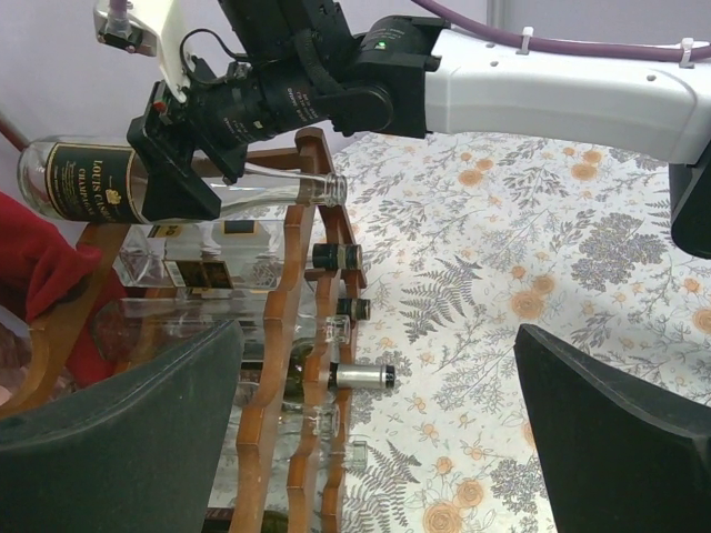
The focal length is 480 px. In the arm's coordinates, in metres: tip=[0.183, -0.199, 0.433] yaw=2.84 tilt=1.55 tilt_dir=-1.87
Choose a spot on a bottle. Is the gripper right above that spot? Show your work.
Bottle: pixel (82, 172)
Spot straight below the gripper: below the image
Gap right in the image ~ -0.292 m
Gap up in the image ~ 0.258 m
Image right, in the arm's axes = (cos(yaw), sin(yaw)) = (cos(2.84), sin(2.84)) = (-0.955, 0.297)
Image up, in the arm's axes = (-sin(yaw), cos(yaw)) = (-0.297, -0.955)
Move = gap right * image right + gap up * image up = -0.292 * (-0.955, 0.297) + 0.258 * (-0.297, -0.955) = (0.202, -0.333) m
New position = tip + move = (0.183, -0.199) + (0.202, -0.333) = (0.385, -0.532) m
Distance to move = sqrt(0.202**2 + (-0.333)**2) = 0.389 m
Lined up (within 0.02 m)? 0.389 >= 0.02, so no
